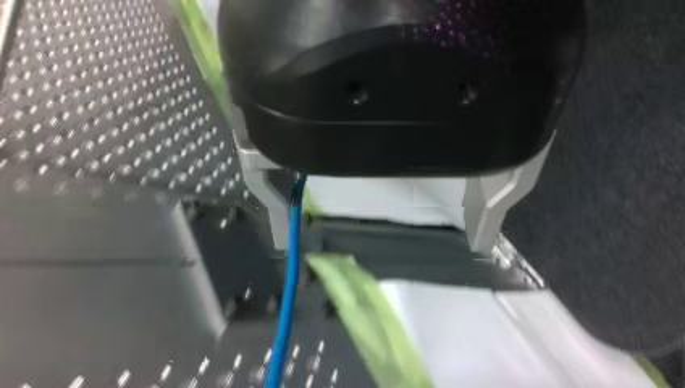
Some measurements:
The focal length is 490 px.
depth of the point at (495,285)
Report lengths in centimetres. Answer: approx. 52.7 cm
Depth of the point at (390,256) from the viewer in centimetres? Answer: approx. 45.1 cm
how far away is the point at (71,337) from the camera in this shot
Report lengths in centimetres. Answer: approx. 22.7 cm
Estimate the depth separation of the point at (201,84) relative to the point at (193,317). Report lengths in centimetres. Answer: approx. 21.1 cm
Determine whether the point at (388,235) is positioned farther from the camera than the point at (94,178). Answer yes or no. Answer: yes
